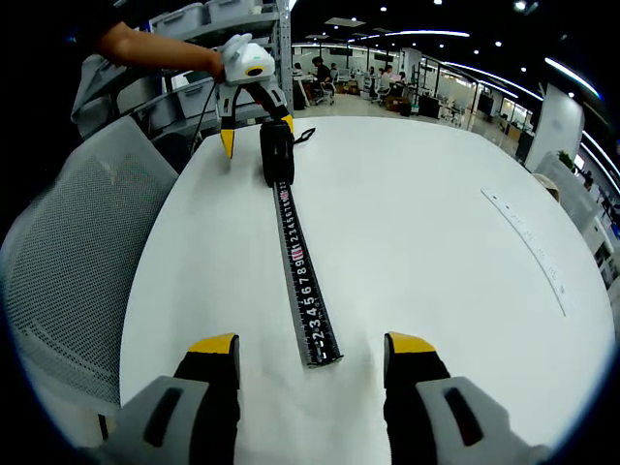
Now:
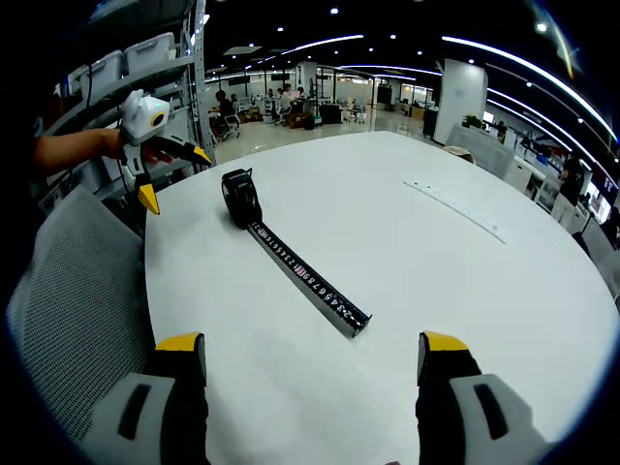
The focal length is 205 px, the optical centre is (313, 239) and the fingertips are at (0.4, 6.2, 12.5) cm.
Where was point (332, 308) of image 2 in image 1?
[303, 318]
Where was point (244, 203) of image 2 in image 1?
[274, 158]
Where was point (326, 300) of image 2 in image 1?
[304, 305]
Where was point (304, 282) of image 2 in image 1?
[293, 270]
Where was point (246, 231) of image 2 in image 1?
[271, 189]
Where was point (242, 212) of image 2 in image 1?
[271, 167]
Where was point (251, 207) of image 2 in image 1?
[281, 163]
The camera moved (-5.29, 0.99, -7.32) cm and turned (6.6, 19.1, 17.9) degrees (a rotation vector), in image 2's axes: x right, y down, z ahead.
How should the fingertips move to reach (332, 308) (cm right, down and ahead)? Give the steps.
In image 1: (303, 318)
Lens distortion: small
Corrected for the turn = (303, 318) rotated by (-6.6, -19.1, -17.9) degrees = (262, 362)
Parallax in x = 262 − 332 = -70 px
Pixels from centre = 262 − 313 = -51 px
Depth = (focal length × move right − pixels from centre × move ahead) ÷ parallax = (205 × (-5.29) − (-51) × (-7.32)) ÷ (-70) = (-1084.45 − 373.32) ÷ (-70) = -1457.77 ÷ (-70) = 20.8 cm
Right of the camera ≈ 2.0 cm
Down from the camera ≈ 7.3 cm
From the fingertips = (right, down, depth) − fingertips = (2.0, 7.3, 20.8) − (0.4, 6.2, 12.5) = (1.6, 1.1, 8.3) cm
Between the fingers? no
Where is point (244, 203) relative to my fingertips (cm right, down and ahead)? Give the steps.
In image 1: (274, 158)
Lens distortion: small
Corrected for the turn = (274, 158) rotated by (-6.6, -19.1, -17.9) degrees = (176, 203)
Parallax in x = 176 − 244 = -68 px
Pixels from centre = 176 − 313 = -137 px
Depth = (focal length × move right − pixels from centre × move ahead) ÷ parallax = (205 × (-5.29) − (-137) × (-7.32)) ÷ (-68) = (-1084.45 − 1002.84) ÷ (-68) = -2087.29 ÷ (-68) = 30.7 cm
Right of the camera ≈ -10.9 cm
Down from the camera ≈ -5.6 cm
From the fingertips = (right, down, depth) − fingertips = (-10.9, -5.6, 30.7) − (0.4, 6.2, 12.5) = (-11.3, -11.8, 18.2) cm
Between the fingers? no
